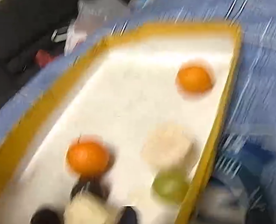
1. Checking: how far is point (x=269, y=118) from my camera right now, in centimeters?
19.7 centimeters.
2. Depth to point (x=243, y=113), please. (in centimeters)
21.1 centimeters.
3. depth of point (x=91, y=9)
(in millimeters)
740 millimeters.
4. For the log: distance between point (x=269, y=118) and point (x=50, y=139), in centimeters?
21.6 centimeters.
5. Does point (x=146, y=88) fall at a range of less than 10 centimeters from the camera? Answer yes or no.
No.
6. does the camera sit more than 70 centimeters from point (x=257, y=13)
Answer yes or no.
No.
